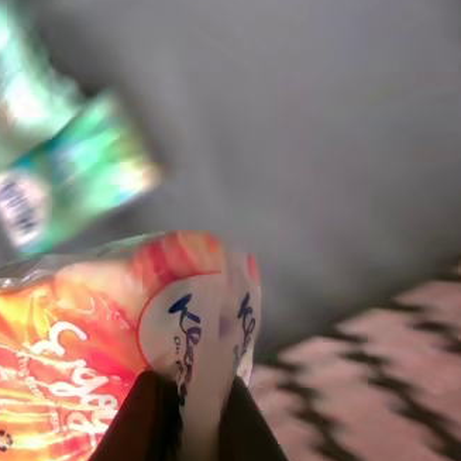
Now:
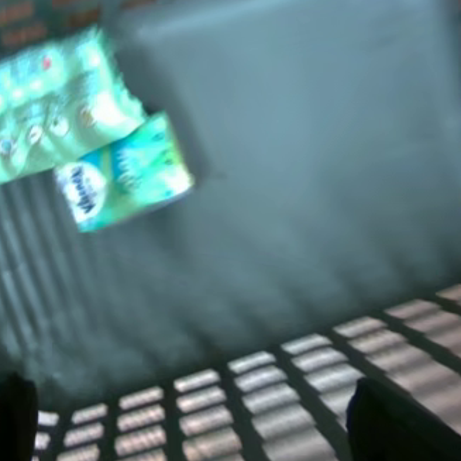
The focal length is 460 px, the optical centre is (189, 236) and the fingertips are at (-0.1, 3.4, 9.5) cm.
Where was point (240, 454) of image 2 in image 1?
out of view
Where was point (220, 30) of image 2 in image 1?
out of view
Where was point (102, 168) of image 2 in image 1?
[39, 174]
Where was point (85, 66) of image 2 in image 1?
out of view
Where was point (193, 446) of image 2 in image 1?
out of view
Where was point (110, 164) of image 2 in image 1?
[47, 168]
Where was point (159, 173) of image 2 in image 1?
[103, 175]
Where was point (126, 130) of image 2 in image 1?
[56, 125]
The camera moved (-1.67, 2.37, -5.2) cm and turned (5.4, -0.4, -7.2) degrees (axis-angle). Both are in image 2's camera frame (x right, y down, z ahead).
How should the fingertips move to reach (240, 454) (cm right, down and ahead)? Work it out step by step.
In image 1: out of view, so can't triangulate
Depth by eye ≈ 20.7 cm
Right of the camera = (x - centre x) · depth / focal length = (240 - 189) · 20.7 / 460 = 2.3 cm
Down from the camera = (y - centre y) · depth / focal length = (454 - 236) · 20.7 / 460 = 9.8 cm
Offset = (right, down, depth) - fingertips = (2.3, 9.8, 20.7) - (-0.1, 3.4, 9.5) = (2.4, 6.4, 11.2) cm
Between the fingers? no
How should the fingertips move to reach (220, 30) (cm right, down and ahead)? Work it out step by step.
In image 1: out of view, so can't triangulate
Depth by eye ≈ 30.0 cm
Right of the camera ≈ 2.1 cm
Down from the camera ≈ -13.6 cm
Offset = (right, down, depth) - fingertips = (2.1, -13.6, 30.0) - (-0.1, 3.4, 9.5) = (2.2, -17.0, 20.5) cm
Between the fingers? no
